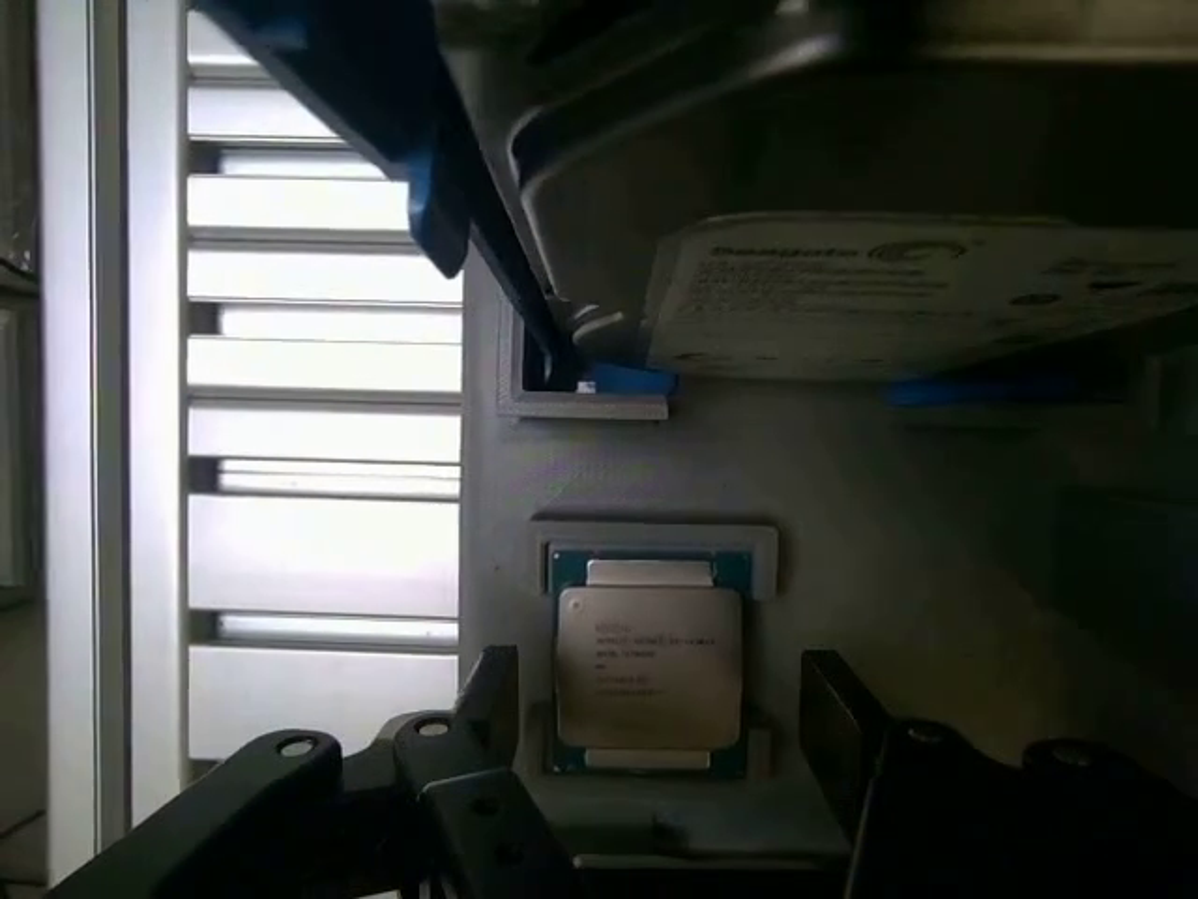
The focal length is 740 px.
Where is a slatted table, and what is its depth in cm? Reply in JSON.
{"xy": [319, 373], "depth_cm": 18.7}
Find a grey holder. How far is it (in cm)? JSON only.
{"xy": [764, 562], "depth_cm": 16.9}
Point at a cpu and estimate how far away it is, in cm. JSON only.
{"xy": [648, 665], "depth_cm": 16.7}
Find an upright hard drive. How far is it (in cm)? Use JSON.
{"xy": [897, 281], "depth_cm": 7.4}
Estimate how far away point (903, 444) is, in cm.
17.6
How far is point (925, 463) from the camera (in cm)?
17.6
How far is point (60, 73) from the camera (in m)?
0.181
